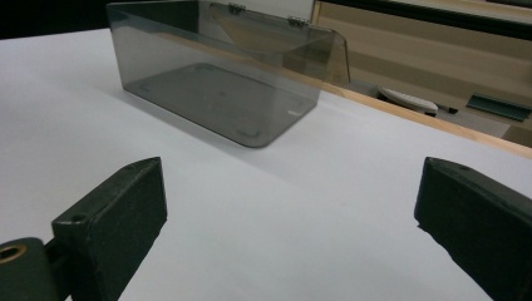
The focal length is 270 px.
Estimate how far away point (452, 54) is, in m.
1.143
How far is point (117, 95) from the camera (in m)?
0.338
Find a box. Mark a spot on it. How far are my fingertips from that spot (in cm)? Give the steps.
Where the fingertips would meet: pixel (287, 166), depth ~ 11.2 cm
Box: pixel (227, 64), depth ~ 24.0 cm
Forward = object depth - fingertip depth = 24.0 - 11.2 = 12.8 cm
Right of the fingertips ~ -4.2 cm
Down from the fingertips ~ -8.2 cm
Distance = sqrt(forward**2 + right**2 + down**2) = sqrt(12.8**2 + (-4.2)**2 + (-8.2)**2) = 15.8 cm
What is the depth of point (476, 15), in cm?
81.7
